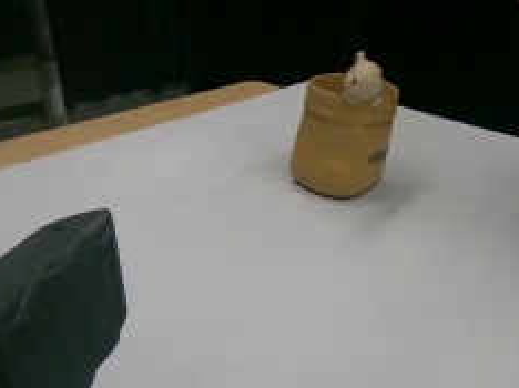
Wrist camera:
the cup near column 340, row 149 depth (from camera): 36 centimeters
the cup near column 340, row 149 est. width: 7 centimeters
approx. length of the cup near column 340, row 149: 10 centimeters
